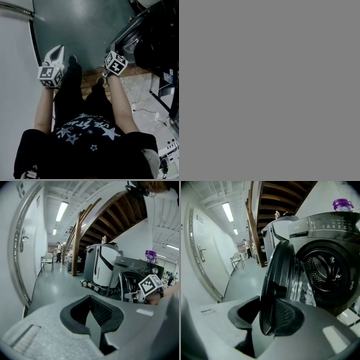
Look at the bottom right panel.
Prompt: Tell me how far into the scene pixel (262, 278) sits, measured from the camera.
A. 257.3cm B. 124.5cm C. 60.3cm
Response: B

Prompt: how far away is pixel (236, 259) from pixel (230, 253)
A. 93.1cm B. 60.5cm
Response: B

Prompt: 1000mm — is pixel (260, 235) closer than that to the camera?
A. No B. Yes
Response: A

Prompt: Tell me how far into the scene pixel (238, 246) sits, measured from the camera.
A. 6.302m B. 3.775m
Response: B

